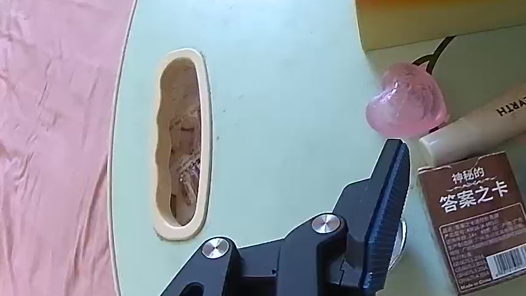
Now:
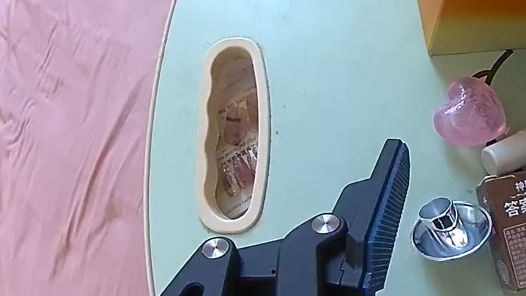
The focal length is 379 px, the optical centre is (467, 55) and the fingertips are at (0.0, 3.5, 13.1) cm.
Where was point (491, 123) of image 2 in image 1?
[428, 111]
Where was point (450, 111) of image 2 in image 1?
[382, 101]
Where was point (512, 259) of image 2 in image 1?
[450, 261]
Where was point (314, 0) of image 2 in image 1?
[254, 3]
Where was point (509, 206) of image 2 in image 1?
[445, 201]
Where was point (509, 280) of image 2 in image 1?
[450, 283]
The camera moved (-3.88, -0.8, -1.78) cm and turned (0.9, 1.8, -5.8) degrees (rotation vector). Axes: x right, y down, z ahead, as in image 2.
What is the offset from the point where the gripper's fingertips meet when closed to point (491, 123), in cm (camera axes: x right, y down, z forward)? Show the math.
Same point in image 1: (428, 111)
Lens distortion: small
With the camera's turn undone = (428, 111) rotated by (-0.9, -1.8, 5.8) degrees = (410, 112)
Disparity in x = 410 − 491 = -81 px
Pixels from centre = 410 − 467 = -57 px
Depth = (focal length × move right − pixels from centre × move ahead) ÷ disparity = (379 × (-3.88) − (-57) × (-1.78)) ÷ (-81) = (-1470.52 − 101.46) ÷ (-81) = -1571.98 ÷ (-81) = 19.4 cm
Right of the camera = (x − centre x) × depth ÷ focal length = (491 − 467) × 19.4 ÷ 379 = 1.2 cm
Down from the camera = (y − centre y) × depth ÷ focal length = (123 − 55) × 19.4 ÷ 379 = 3.5 cm
From the fingertips = (right, down, depth) − fingertips = (1.2, 3.5, 19.4) − (0.0, 3.5, 13.1) = (1.2, 0.0, 6.3) cm
Would closing now pinch that exact spot? no
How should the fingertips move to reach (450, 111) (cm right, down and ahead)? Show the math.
Same point in image 1: (382, 101)
Lens distortion: small
With the camera's turn undone = (382, 101) rotated by (-0.9, -1.8, 5.8) degrees = (365, 98)
Disparity in x = 365 − 450 = -85 px
Pixels from centre = 365 − 467 = -102 px
Depth = (focal length × move right − pixels from centre × move ahead) ÷ disparity = (379 × (-3.88) − (-102) × (-1.78)) ÷ (-85) = (-1470.52 − 181.56) ÷ (-85) = -1652.08 ÷ (-85) = 19.4 cm
Right of the camera = (x − centre x) × depth ÷ focal length = (450 − 467) × 19.4 ÷ 379 = -0.9 cm
Down from the camera = (y − centre y) × depth ÷ focal length = (111 − 55) × 19.4 ÷ 379 = 2.9 cm
From the fingertips = (right, down, depth) − fingertips = (-0.9, 2.9, 19.4) − (0.0, 3.5, 13.1) = (-0.9, -0.6, 6.3) cm
Would closing now pinch that exact spot? no
